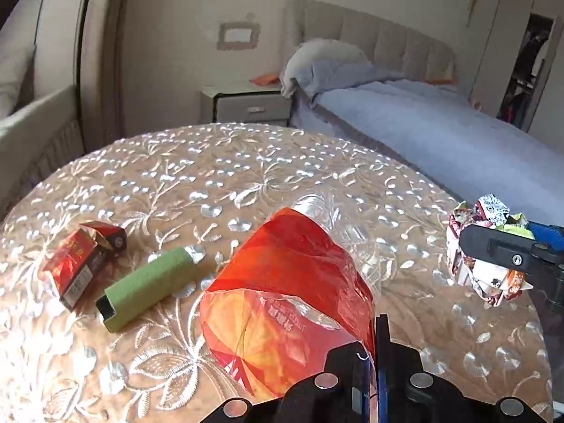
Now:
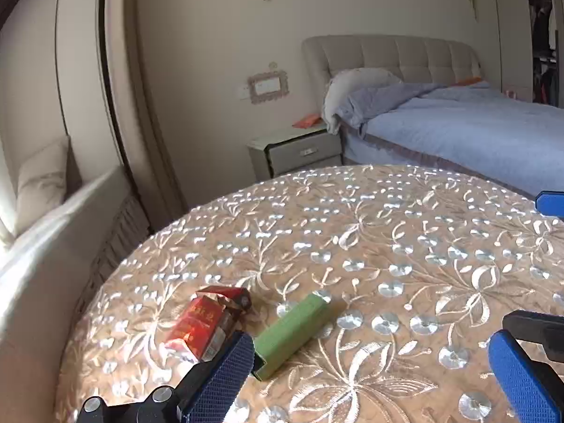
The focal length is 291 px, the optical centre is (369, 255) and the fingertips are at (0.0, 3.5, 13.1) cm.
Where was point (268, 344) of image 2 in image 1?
[121, 293]
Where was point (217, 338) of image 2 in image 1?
[83, 277]
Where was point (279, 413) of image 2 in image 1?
[119, 372]
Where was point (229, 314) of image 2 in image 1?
[100, 253]
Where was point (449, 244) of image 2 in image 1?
[351, 224]
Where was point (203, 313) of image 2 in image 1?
[75, 247]
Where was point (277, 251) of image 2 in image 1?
[172, 197]
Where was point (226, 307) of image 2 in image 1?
[98, 245]
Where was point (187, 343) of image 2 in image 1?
[54, 277]
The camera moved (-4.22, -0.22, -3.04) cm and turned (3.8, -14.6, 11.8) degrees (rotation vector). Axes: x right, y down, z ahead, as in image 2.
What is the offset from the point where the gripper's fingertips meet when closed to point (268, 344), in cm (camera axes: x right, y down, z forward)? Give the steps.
Same point in image 1: (121, 293)
Lens distortion: too large to triangulate
Depth by eye ≈ 21.3 cm
Right of the camera ≈ -8.0 cm
Down from the camera ≈ 7.1 cm
From the fingertips = (right, down, depth) − fingertips = (-8.0, 7.1, 21.3) − (0.0, 3.5, 13.1) = (-8.0, 3.6, 8.2) cm
Between the fingers? no
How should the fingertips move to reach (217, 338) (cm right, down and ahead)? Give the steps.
Same point in image 1: (83, 277)
Lens distortion: too large to triangulate
Depth by eye ≈ 22.5 cm
Right of the camera ≈ -13.5 cm
Down from the camera ≈ 7.3 cm
From the fingertips = (right, down, depth) − fingertips = (-13.5, 7.3, 22.5) − (0.0, 3.5, 13.1) = (-13.5, 3.8, 9.4) cm
Between the fingers? no
